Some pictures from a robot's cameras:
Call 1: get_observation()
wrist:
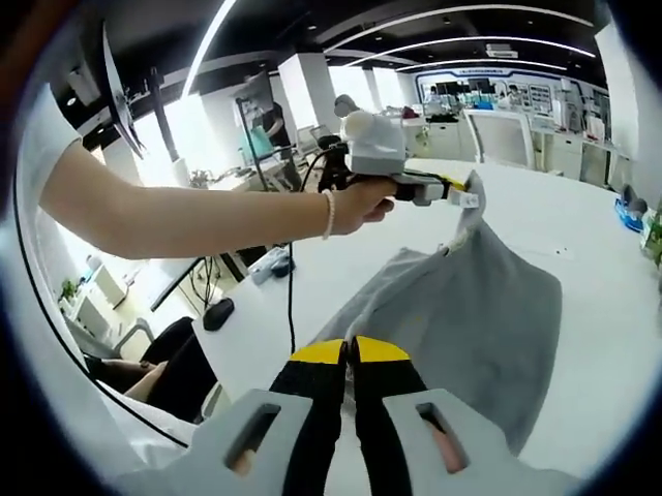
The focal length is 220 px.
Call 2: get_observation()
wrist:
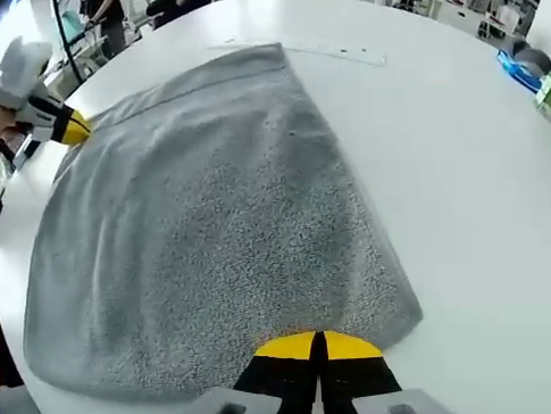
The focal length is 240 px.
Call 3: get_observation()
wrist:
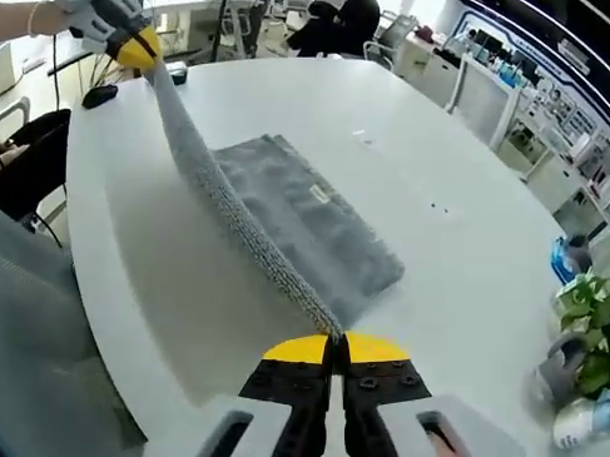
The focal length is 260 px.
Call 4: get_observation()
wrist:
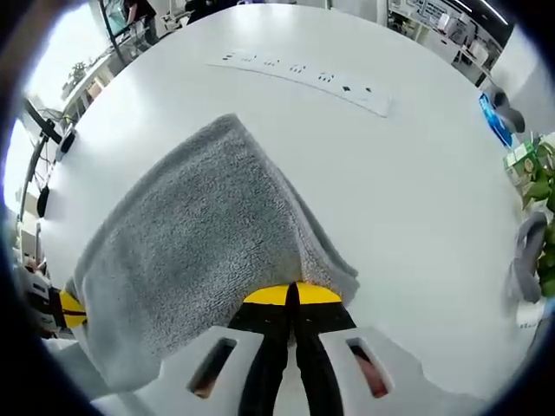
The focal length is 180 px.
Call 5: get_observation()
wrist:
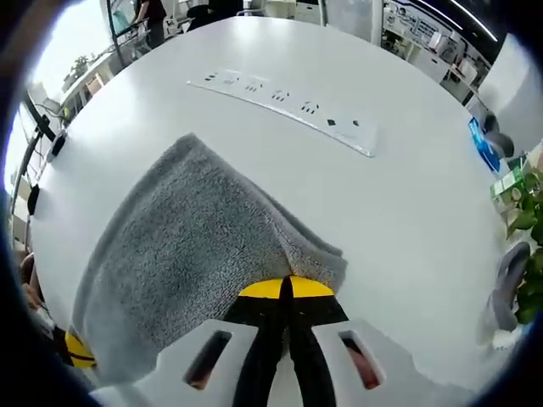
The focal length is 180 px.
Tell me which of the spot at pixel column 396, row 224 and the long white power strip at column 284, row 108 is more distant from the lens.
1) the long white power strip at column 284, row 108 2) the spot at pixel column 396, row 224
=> 1
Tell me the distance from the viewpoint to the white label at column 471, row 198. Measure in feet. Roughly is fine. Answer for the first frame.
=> 1 foot.
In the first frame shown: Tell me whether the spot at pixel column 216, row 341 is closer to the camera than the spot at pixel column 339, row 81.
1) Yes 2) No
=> 1
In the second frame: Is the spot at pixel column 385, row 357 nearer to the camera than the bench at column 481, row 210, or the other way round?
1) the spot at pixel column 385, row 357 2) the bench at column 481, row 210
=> 1
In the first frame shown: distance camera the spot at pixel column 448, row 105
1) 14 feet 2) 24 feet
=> 1
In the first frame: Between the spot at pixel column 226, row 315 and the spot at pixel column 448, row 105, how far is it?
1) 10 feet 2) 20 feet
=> 2
